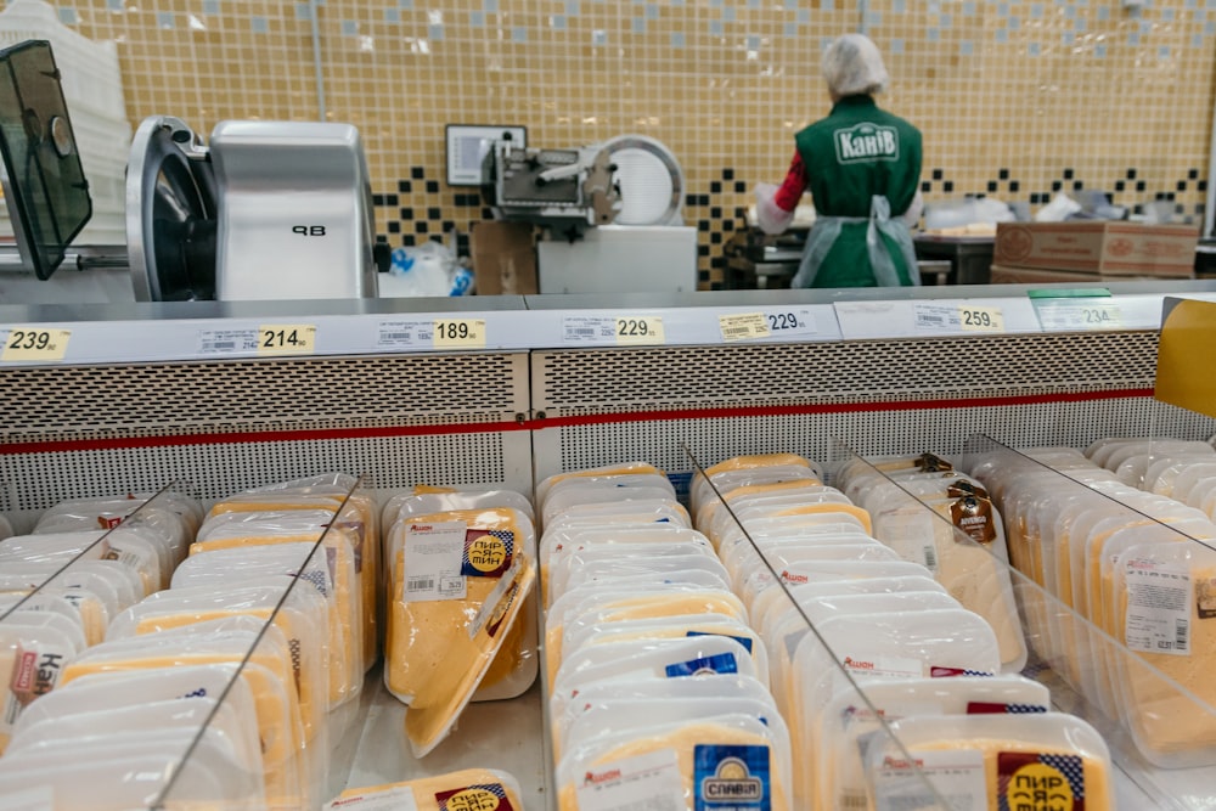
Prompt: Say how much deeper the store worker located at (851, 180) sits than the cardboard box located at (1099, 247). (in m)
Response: 0.49

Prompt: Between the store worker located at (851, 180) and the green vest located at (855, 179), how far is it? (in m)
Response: 0.01

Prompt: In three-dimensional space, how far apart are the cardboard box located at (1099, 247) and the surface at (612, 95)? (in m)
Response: 2.26

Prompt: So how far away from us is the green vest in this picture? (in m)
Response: 3.43

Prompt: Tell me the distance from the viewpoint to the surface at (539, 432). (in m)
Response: 1.85

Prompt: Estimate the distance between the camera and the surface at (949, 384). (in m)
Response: 1.92

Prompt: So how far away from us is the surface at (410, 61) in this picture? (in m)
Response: 4.43

